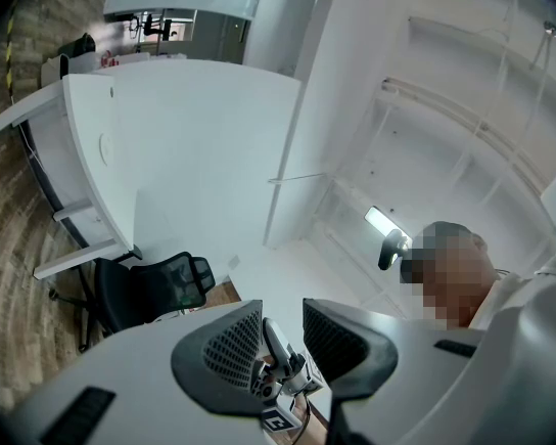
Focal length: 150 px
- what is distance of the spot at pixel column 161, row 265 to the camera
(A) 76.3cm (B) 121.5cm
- (B)
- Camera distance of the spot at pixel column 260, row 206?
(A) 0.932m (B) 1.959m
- (B)
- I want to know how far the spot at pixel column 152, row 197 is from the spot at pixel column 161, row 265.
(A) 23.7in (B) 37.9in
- (A)
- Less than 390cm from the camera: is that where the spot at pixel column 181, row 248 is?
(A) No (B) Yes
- (B)
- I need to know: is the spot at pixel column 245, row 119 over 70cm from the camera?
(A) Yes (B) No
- (A)
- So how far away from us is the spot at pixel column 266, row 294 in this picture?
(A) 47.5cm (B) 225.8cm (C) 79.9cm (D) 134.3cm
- (B)
